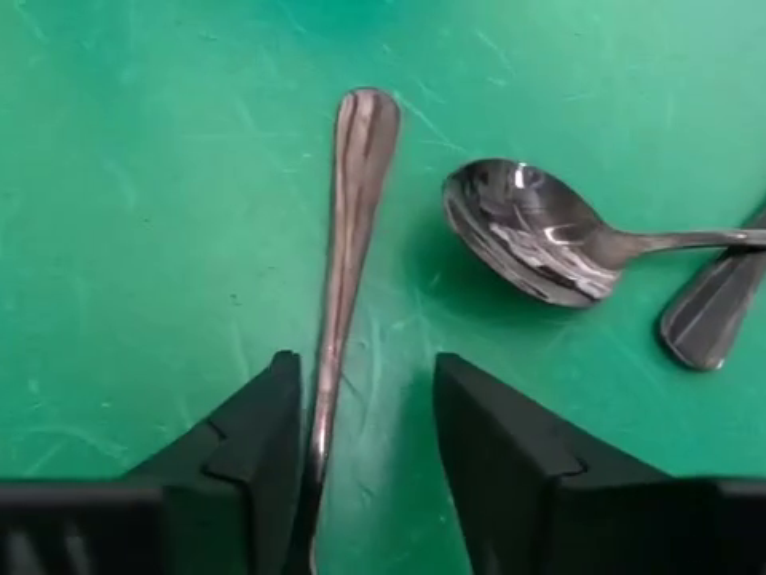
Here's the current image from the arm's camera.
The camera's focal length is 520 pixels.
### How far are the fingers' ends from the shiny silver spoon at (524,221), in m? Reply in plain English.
That's about 0.048 metres.

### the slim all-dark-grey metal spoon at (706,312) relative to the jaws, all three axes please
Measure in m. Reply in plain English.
0.088 metres to the right, 0.006 metres up and 0.023 metres forward, relative to the hand.

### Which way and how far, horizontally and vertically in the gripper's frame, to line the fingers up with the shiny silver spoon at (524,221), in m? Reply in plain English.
The in-plane displacement from the gripper axis to the shiny silver spoon at (524,221) amounts to 0.035 metres to the right and 0.031 metres up.

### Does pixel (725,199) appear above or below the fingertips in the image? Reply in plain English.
In the image, pixel (725,199) is above the fingertips.

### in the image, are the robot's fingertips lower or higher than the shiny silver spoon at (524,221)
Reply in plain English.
The robot's fingertips are lower in the image.

